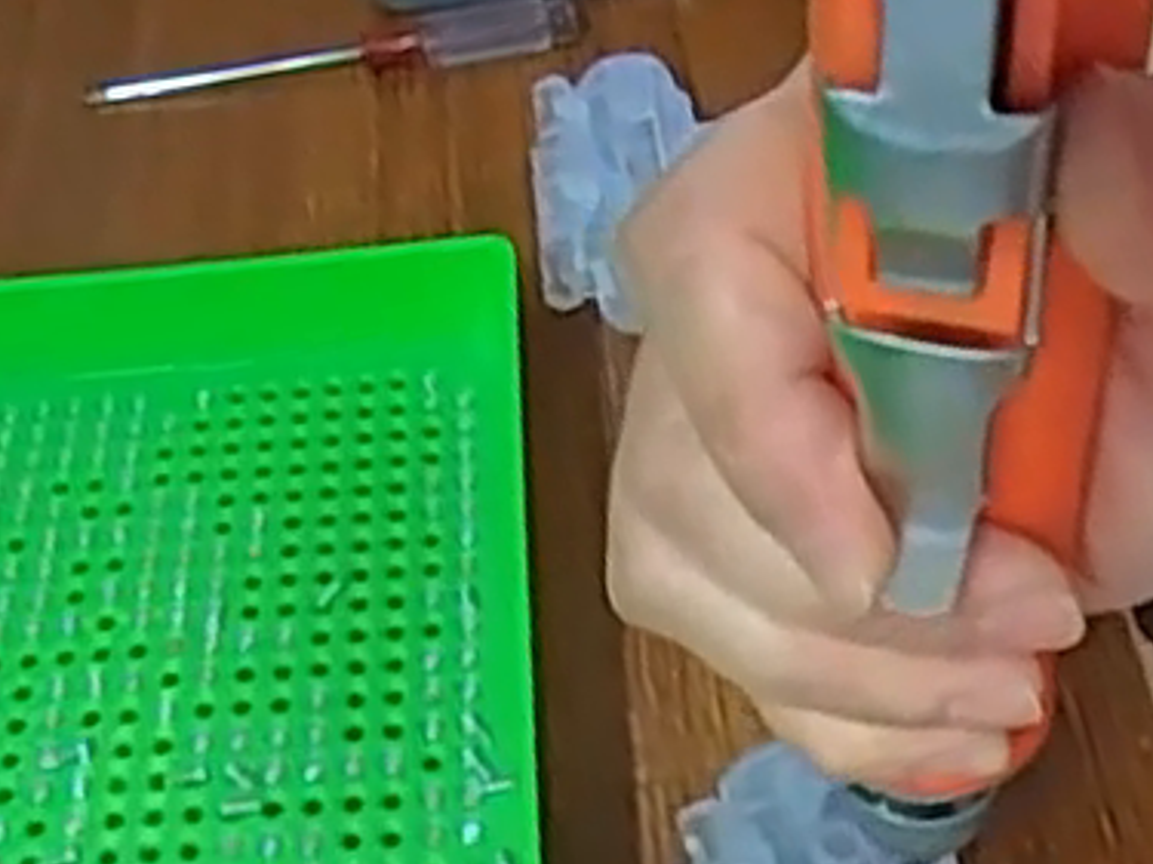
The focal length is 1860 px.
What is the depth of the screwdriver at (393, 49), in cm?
50.1
